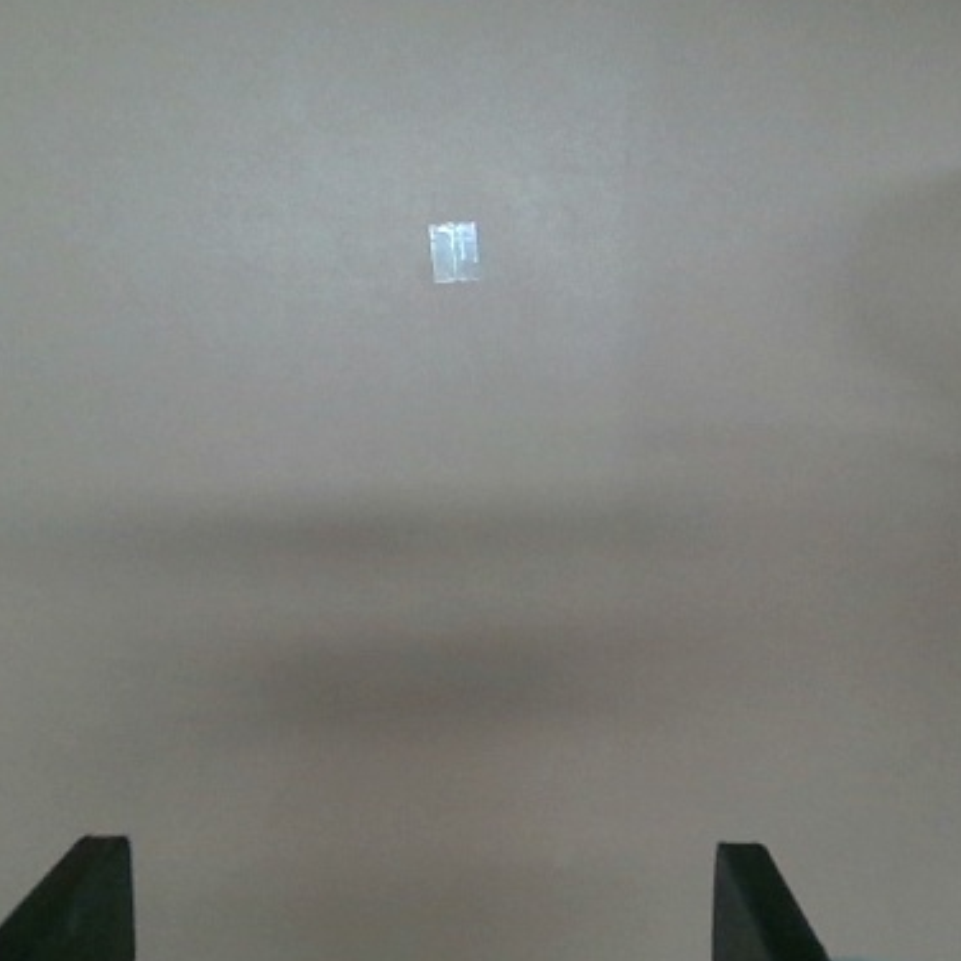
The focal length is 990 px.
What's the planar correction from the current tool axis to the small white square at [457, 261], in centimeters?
You'd move 0.7cm left and 14.8cm up.
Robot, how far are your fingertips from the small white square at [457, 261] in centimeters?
39.2cm in a straight line.
